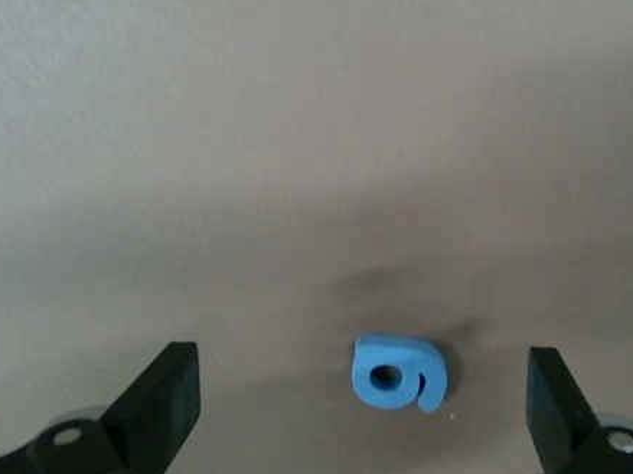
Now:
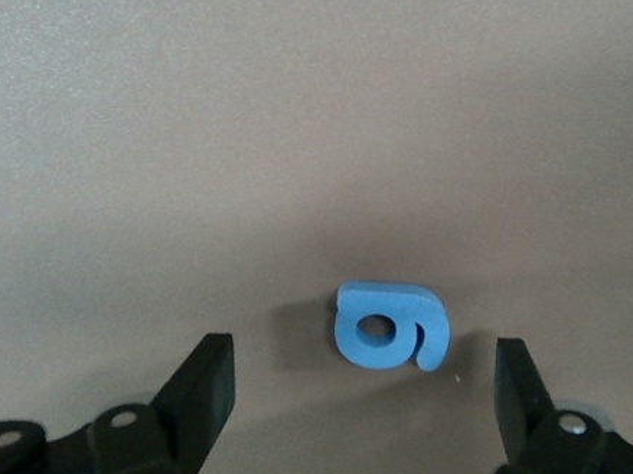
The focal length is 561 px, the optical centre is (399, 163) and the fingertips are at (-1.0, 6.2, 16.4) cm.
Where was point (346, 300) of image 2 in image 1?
[362, 352]
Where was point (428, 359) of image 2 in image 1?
[428, 402]
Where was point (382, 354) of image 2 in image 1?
[389, 397]
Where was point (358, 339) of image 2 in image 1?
[370, 384]
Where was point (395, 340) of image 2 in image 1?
[401, 386]
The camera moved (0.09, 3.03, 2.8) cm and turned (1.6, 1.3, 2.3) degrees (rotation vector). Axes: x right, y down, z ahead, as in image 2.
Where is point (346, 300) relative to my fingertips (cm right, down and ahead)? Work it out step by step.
In image 1: (362, 352)
Lens distortion: small
Without the rotation = (362, 352) rotated by (-1.6, -1.3, -2.3) degrees = (357, 372)
Disparity in y = 372 - 300 = 72 px
Pixels from centre = 372 - 163 = 209 px
Depth = (focal length * move down - pixels from centre * move ahead) / disparity = (561 * 3.03 - 209 * 2.8) / 72 = (1699.83 - 585.2) / 72 = 1114.63 / 72 = 15.5 cm
Right of the camera = (x - centre x) * depth / focal length = (346 - 399) * 15.5 / 561 = -1.5 cm
Down from the camera = (y - centre y) * depth / focal length = (300 - 163) * 15.5 / 561 = 3.8 cm
From the fingertips = (right, down, depth) - fingertips = (-1.5, 3.8, 15.5) - (-1.0, 6.2, 16.4) = (-0.5, -2.4, -0.9) cm
Between the fingers? no
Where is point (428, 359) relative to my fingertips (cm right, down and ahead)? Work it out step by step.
In image 1: (428, 402)
Lens distortion: small
Without the rotation = (428, 402) rotated by (-1.6, -1.3, -2.3) degrees = (426, 419)
Disparity in y = 419 - 359 = 60 px
Pixels from centre = 419 - 163 = 256 px
Depth = (focal length * move down - pixels from centre * move ahead) / disparity = (561 * 3.03 - 256 * 2.8) / 60 = (1699.83 - 716.8) / 60 = 983.03 / 60 = 16.4 cm
Right of the camera = (x - centre x) * depth / focal length = (428 - 399) * 16.4 / 561 = 0.8 cm
Down from the camera = (y - centre y) * depth / focal length = (359 - 163) * 16.4 / 561 = 5.7 cm
From the fingertips = (right, down, depth) - fingertips = (0.8, 5.7, 16.4) - (-1.0, 6.2, 16.4) = (1.8, -0.5, 0.0) cm
Between the fingers? yes
